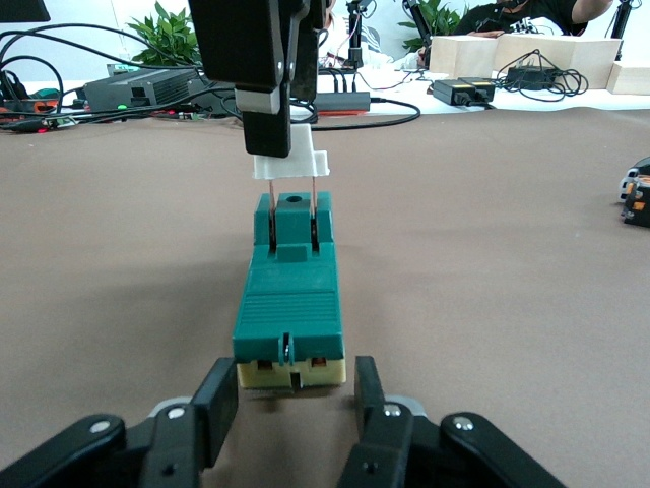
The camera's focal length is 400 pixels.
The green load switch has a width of 43mm.
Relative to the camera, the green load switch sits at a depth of 165mm.
